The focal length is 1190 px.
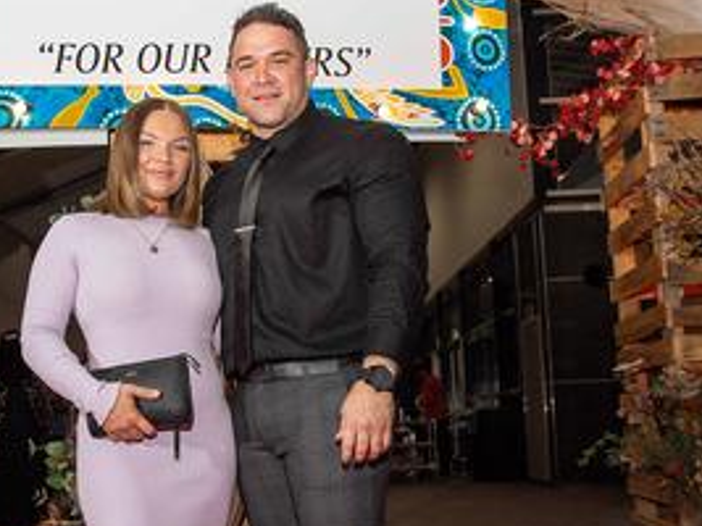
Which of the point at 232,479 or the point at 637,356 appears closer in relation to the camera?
the point at 232,479

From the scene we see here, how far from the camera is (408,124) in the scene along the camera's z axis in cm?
385

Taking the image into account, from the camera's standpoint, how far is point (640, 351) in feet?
13.3

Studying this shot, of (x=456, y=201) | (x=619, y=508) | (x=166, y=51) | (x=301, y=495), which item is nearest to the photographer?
(x=301, y=495)

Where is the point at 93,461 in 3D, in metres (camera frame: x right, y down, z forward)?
(-0.44, 0.34, 2.00)

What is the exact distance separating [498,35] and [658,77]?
0.54 meters

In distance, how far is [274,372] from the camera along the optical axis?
6.77ft

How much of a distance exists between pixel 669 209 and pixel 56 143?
1.92 meters

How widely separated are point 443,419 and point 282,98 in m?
14.2

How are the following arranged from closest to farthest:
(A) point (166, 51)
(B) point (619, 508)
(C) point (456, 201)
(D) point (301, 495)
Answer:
(D) point (301, 495), (A) point (166, 51), (B) point (619, 508), (C) point (456, 201)

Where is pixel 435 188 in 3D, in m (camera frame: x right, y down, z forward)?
(1.32, -1.19, 19.14)

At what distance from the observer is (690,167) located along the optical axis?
3.73 metres

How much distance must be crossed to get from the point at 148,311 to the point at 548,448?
1010 cm

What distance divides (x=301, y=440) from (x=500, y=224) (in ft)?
41.2

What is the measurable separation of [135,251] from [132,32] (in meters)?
1.83

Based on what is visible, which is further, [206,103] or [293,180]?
[206,103]

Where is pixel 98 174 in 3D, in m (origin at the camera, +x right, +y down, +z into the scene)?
(-3.76, -1.31, 17.43)

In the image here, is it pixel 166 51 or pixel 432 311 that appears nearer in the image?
pixel 166 51

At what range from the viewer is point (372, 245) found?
81.5 inches

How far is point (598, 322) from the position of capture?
467 inches

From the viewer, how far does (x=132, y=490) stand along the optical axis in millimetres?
1963

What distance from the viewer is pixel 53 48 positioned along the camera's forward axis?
3.70m

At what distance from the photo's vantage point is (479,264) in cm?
1545
